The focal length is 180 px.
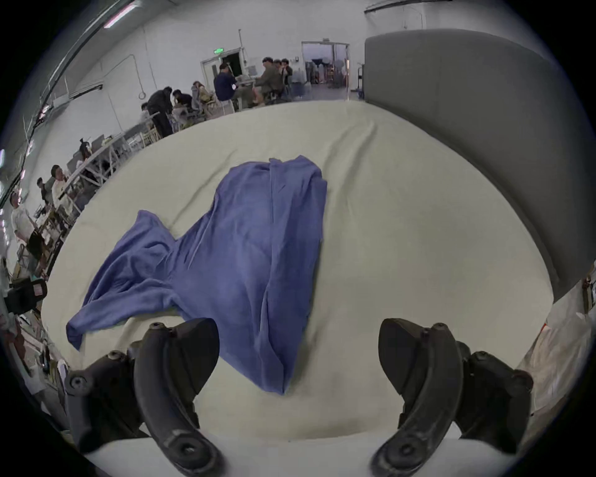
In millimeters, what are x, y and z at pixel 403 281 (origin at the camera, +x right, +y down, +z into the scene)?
(124, 50, 180)

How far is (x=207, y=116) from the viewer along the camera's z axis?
11.661ft

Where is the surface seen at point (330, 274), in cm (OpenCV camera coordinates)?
(3.7, 4.1, 19.6)

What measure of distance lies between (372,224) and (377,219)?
1.4 cm

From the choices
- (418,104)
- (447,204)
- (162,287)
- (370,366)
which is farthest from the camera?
(418,104)

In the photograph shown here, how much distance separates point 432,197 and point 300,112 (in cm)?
73.5

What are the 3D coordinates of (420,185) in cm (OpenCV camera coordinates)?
(24.5, -10.6, 29.0)

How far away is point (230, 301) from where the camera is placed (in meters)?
0.18

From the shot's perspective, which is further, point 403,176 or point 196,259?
point 403,176

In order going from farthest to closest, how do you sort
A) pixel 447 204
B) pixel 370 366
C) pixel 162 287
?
1. pixel 447 204
2. pixel 162 287
3. pixel 370 366

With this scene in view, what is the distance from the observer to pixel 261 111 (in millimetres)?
852

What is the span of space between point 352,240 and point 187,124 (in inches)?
200.14

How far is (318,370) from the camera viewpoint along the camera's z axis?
5.32 inches

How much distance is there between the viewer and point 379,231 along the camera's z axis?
0.752ft

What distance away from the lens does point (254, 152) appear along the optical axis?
433 mm

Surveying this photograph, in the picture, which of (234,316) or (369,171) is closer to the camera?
(234,316)

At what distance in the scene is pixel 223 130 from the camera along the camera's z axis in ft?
2.18

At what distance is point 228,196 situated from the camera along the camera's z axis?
0.29 meters

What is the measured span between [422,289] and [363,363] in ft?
0.36

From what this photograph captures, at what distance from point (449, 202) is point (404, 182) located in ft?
0.34

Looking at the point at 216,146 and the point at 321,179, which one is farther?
the point at 216,146

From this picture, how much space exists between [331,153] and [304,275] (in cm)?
32.0

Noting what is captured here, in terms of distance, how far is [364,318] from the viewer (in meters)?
0.16
